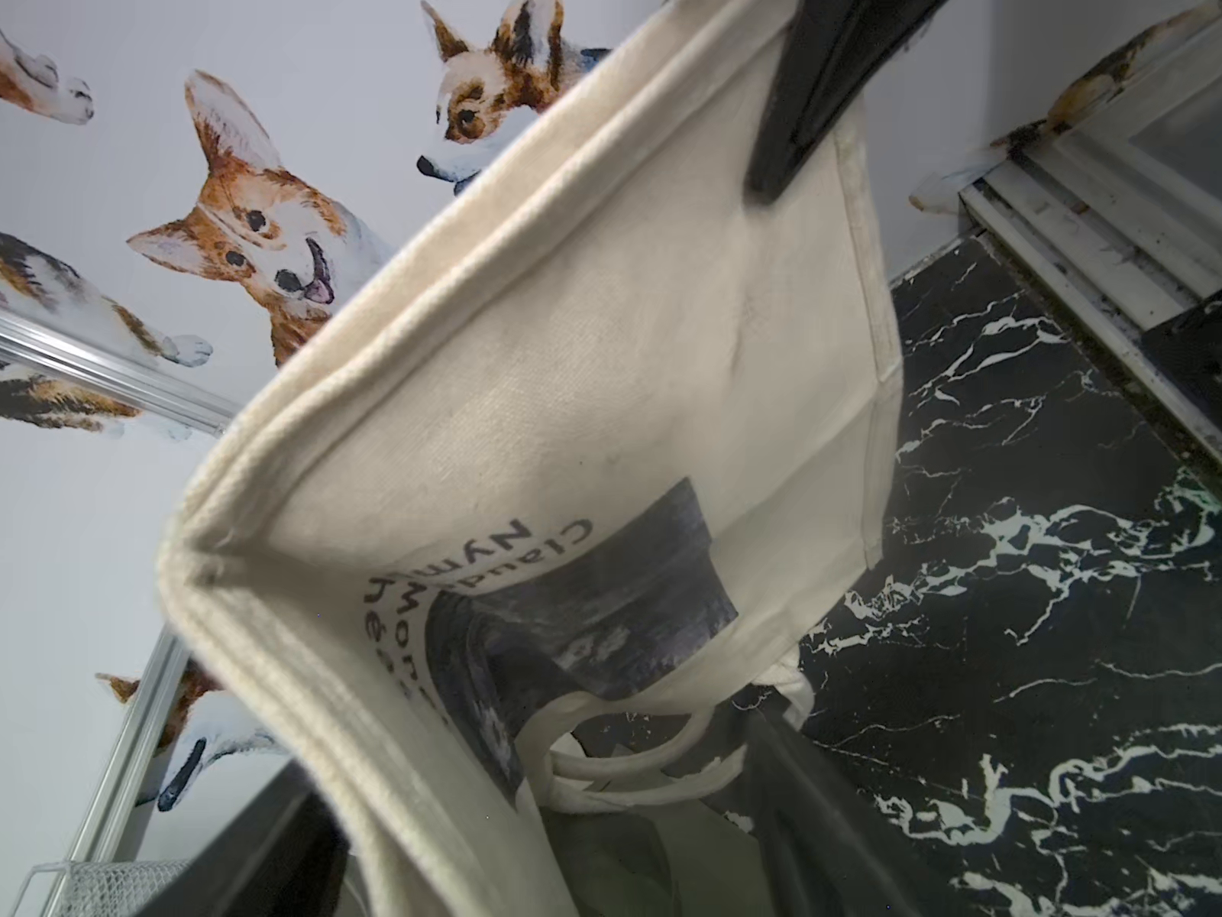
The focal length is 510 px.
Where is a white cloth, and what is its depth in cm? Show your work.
Location: (536, 507)
Edges: (303, 763), (871, 205)
Apparent span = sqrt((871 - 303)^2 + (763 - 205)^2) = 796 px
Physical span ≈ 18.4 cm
Distance = focal length * physical span / apparent span = 510 * 18.4 / 796 = 11.8 cm
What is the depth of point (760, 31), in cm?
10.0
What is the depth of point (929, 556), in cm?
39.8
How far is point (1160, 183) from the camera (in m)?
0.37
